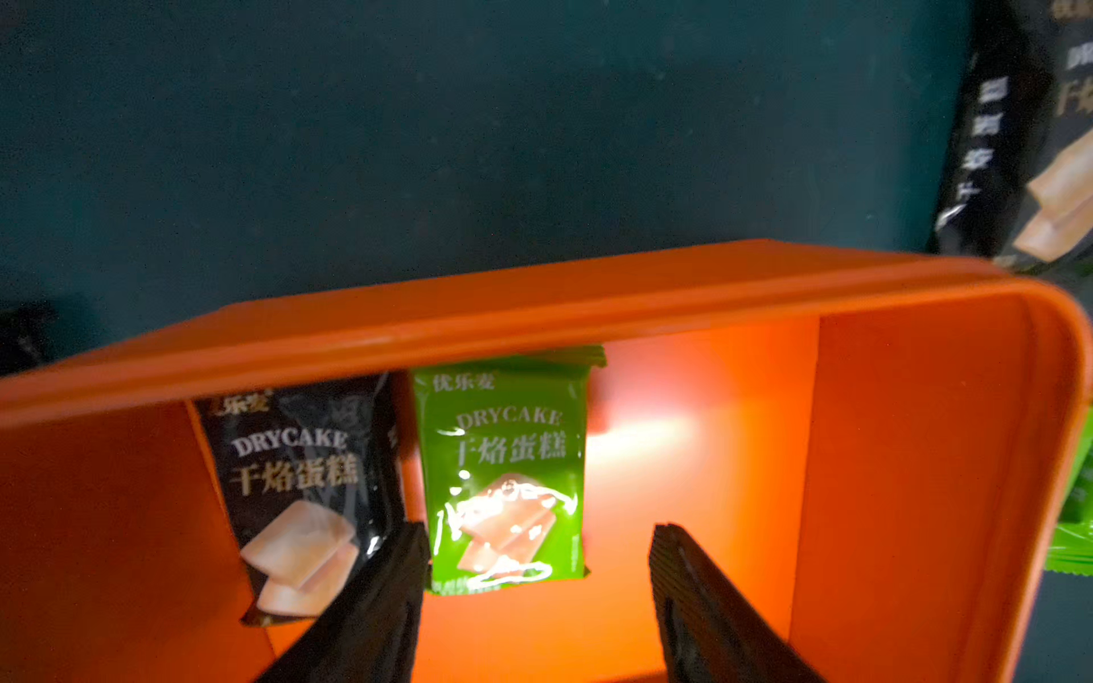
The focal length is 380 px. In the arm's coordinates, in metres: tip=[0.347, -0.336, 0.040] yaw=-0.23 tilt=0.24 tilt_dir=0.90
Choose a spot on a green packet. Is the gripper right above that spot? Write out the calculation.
Green packet: pixel (505, 473)
Going straight down, the gripper lands at: (538, 520)
Offset right in the image ≈ -0.009 m
Offset up in the image ≈ 0.014 m
Image right, in the arm's axes = (cos(yaw), sin(yaw)) = (cos(-0.23), sin(-0.23)) = (0.974, -0.228)
Image up, in the arm's axes = (-sin(yaw), cos(yaw)) = (0.228, 0.974)
Move = offset right × image right + offset up × image up = -0.009 × (0.974, -0.228) + 0.014 × (0.228, 0.974) = (-0.006, 0.016) m
Target = tip + move = (0.347, -0.336) + (-0.006, 0.016) = (0.341, -0.320) m
Distance to move = √((-0.006)² + 0.016²) = 0.017 m
Lined up (within 0.02 m)? 0.017 < 0.02, so yes
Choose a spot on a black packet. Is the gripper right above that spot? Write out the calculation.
Black packet: pixel (302, 502)
Going straight down, the gripper lands at: (538, 520)
Offset right in the image ≈ -0.059 m
Offset up in the image ≈ 0.010 m
Image right, in the arm's axes = (cos(yaw), sin(yaw)) = (cos(-0.23), sin(-0.23)) = (0.974, -0.228)
Image up, in the arm's axes = (-sin(yaw), cos(yaw)) = (0.228, 0.974)
Move = offset right × image right + offset up × image up = -0.059 × (0.974, -0.228) + 0.010 × (0.228, 0.974) = (-0.055, 0.023) m
Target = tip + move = (0.347, -0.336) + (-0.055, 0.023) = (0.292, -0.313) m
Distance to move = √((-0.055)² + 0.023²) = 0.060 m
Lined up (within 0.02 m)? 0.060 ≥ 0.02, so no
